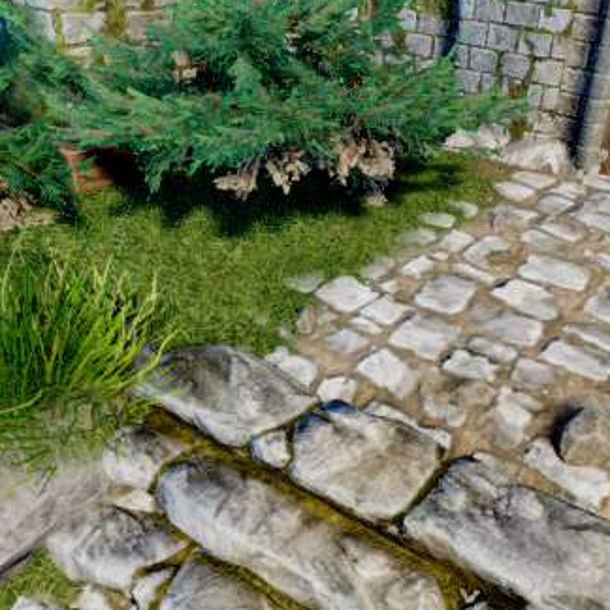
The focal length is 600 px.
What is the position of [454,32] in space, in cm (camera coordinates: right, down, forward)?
(135, -239, 530)

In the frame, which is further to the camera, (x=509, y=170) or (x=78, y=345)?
(x=509, y=170)

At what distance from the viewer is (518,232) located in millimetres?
3943

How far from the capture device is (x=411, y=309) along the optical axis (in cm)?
335

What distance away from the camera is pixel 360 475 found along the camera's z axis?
2.46 m

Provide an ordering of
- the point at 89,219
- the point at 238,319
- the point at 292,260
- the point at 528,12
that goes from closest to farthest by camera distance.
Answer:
1. the point at 238,319
2. the point at 292,260
3. the point at 89,219
4. the point at 528,12

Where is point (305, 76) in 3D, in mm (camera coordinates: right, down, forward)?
(42, -1456, 4017)

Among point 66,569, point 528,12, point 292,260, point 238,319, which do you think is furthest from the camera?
point 528,12

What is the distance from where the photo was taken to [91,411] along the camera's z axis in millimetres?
2863

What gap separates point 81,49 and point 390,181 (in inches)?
85.7

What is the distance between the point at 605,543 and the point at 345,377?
1.41 meters

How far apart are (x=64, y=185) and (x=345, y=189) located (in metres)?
1.86

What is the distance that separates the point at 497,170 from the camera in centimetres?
480

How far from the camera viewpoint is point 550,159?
4.77 m

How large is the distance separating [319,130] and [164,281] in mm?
1327

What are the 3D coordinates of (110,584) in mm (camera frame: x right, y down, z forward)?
(-782, 1169, 2638)

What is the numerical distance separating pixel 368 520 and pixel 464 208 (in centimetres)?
259

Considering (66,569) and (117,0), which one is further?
(117,0)

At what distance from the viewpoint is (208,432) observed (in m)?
2.85

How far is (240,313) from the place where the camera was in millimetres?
3593

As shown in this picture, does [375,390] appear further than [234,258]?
No

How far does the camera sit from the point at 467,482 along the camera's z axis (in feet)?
7.85

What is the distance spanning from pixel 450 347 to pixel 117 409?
1659 mm
